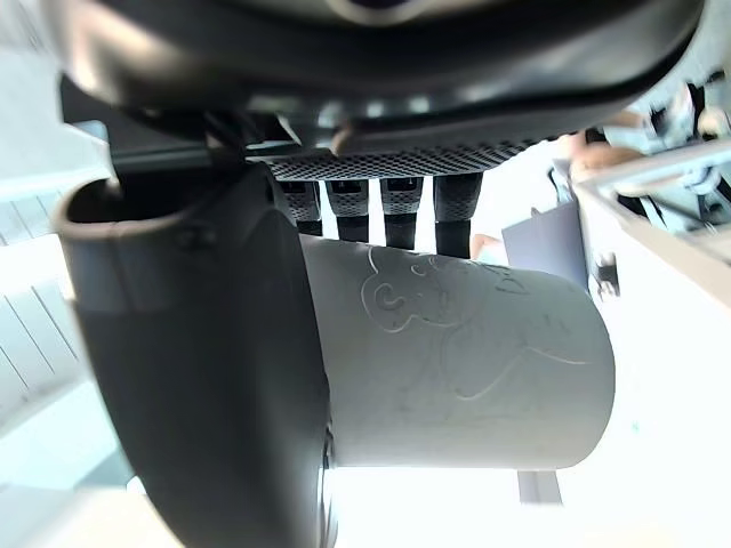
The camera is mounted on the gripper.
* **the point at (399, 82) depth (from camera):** 48 millimetres.
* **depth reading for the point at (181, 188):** 51 millimetres.
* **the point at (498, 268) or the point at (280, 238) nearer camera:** The point at (280, 238).
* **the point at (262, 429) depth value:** 55 millimetres.
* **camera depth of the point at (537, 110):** 55 millimetres.
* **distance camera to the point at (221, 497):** 54 millimetres.
